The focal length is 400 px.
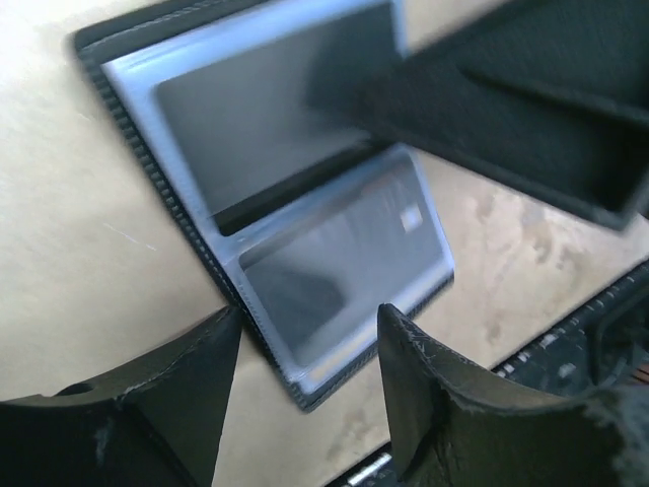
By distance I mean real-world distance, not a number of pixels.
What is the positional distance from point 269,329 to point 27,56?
0.112 metres

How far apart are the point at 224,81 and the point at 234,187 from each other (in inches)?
1.30

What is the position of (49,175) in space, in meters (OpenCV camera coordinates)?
(-0.082, -0.021, 0.114)

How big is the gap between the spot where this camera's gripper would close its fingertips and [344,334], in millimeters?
29

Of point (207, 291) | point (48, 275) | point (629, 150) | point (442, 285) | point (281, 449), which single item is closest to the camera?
point (629, 150)

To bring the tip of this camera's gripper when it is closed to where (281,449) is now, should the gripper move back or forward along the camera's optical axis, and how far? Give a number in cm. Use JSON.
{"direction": "forward", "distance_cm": 2.8}

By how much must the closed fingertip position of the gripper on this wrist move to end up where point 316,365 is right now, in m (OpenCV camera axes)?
(0.003, 0.025, 0.018)

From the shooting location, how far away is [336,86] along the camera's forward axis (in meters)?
0.138

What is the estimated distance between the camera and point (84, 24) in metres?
0.112

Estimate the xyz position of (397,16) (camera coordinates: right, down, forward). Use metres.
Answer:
(0.025, -0.085, 0.145)

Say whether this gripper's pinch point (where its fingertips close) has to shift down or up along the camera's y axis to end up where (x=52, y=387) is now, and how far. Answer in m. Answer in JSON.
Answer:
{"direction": "down", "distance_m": 0.020}

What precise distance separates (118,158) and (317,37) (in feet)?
0.250

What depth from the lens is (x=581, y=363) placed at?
0.300 meters

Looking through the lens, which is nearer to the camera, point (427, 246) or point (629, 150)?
point (629, 150)

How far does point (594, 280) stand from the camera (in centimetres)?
29.7

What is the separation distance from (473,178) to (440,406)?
16.2 centimetres

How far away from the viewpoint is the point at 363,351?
179 mm

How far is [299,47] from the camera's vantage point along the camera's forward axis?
0.425 ft

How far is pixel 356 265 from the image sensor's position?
164mm

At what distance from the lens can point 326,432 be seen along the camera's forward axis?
0.188m

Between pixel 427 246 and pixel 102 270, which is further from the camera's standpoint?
pixel 427 246

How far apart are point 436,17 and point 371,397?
0.182 m

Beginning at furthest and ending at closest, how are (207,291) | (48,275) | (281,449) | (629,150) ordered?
(281,449)
(207,291)
(48,275)
(629,150)

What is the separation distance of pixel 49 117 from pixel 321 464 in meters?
0.180

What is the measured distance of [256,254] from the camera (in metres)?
0.142

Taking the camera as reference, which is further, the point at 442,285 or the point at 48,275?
the point at 442,285

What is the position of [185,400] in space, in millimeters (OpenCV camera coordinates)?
(-32, 34, 87)
